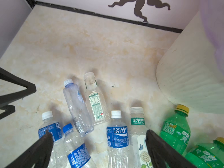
Question: The green bottles at (175, 130) — left of the gripper or not? True or false?
Answer: False.

Question: Would a 9in advance of the TCP along its approach vector fall short of the green bottles at (175, 130)? True or false?
Answer: False.

